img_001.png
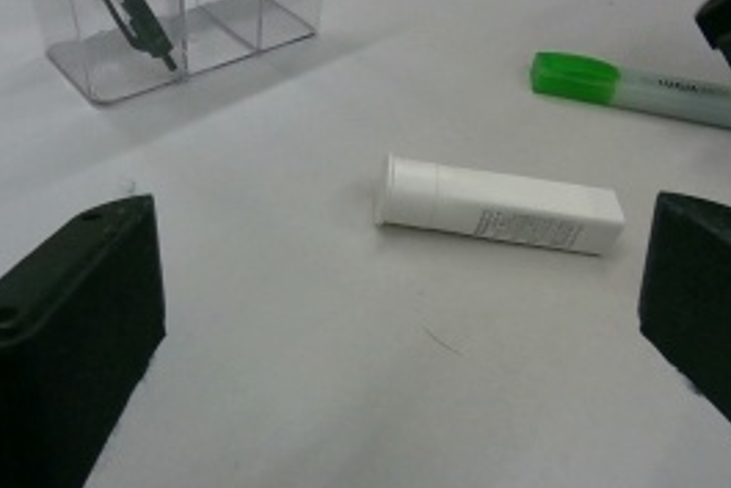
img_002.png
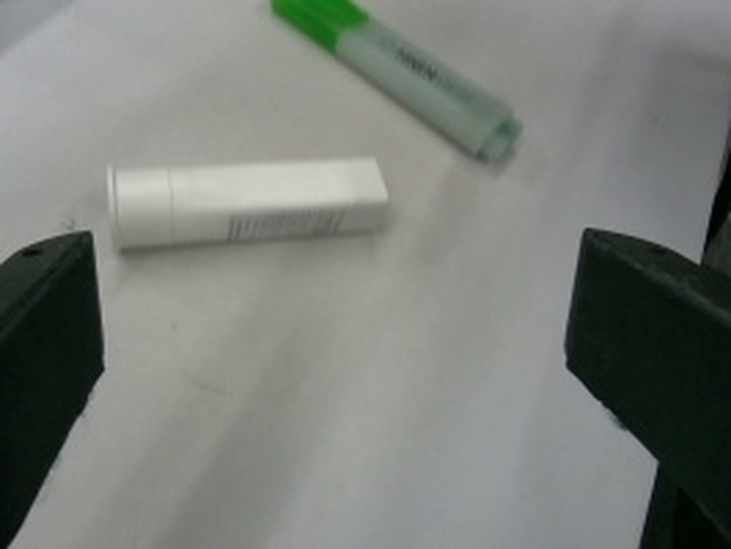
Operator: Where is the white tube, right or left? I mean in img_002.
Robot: left
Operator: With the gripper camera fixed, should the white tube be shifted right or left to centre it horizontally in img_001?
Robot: left
